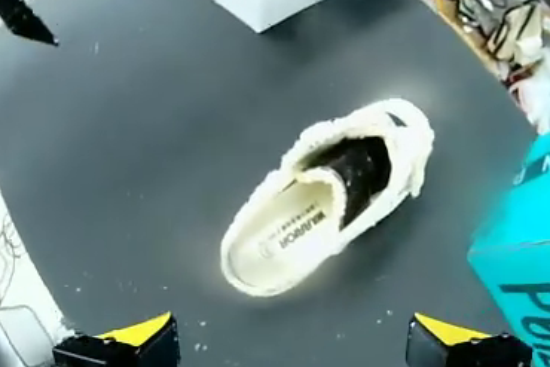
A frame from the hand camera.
Q1. How far does the camera sit from the shoe located at (351, 167)?
[A] 115.5 cm [B] 24.9 cm [C] 53.6 cm [D] 11.6 cm
A1. [B] 24.9 cm

Q2. Width across the shoe located at (351, 167), please.
[A] 12.2 cm [B] 18.1 cm [C] 8.2 cm [D] 26.8 cm
A2. [C] 8.2 cm

